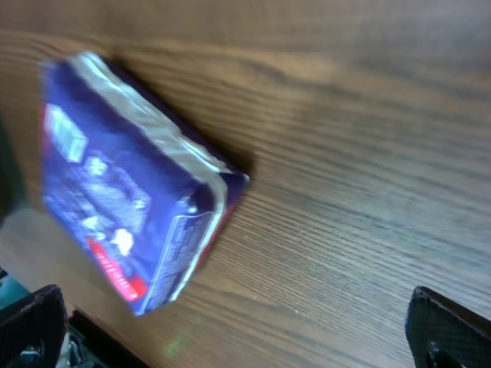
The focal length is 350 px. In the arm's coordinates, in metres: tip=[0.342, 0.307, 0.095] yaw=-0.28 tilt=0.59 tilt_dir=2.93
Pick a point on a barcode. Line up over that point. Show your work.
Barcode: pixel (67, 138)
Spot straight below the gripper: (354, 170)
Offset right in the picture ≈ -0.145 m
Offset up in the picture ≈ 0.003 m
Picture right, in the arm's axes = (cos(yaw), sin(yaw)) = (cos(-0.28), sin(-0.28)) = (0.961, -0.276)
Picture up, in the arm's axes = (-sin(yaw), cos(yaw)) = (0.276, 0.961)
Move = offset right × picture right + offset up × picture up = -0.145 × (0.961, -0.276) + 0.003 × (0.276, 0.961) = (-0.139, 0.043) m
New position = tip + move = (0.342, 0.307) + (-0.139, 0.043) = (0.203, 0.350) m
Distance to move = √((-0.139)² + 0.043²) = 0.145 m
Lined up before moving (within 0.02 m)? 0.145 ≥ 0.02, so no
